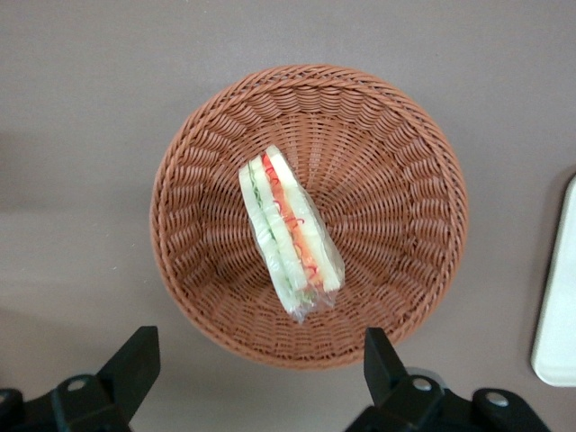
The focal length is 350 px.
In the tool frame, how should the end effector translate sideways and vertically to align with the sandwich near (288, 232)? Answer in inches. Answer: 0.4 right, then 0.9 up
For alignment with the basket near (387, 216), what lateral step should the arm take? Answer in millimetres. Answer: 113 right
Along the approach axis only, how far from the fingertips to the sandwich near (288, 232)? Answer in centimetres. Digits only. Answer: 11.6
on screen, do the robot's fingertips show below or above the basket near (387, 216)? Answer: below
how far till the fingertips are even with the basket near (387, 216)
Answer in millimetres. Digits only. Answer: 201
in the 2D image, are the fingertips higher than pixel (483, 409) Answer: yes
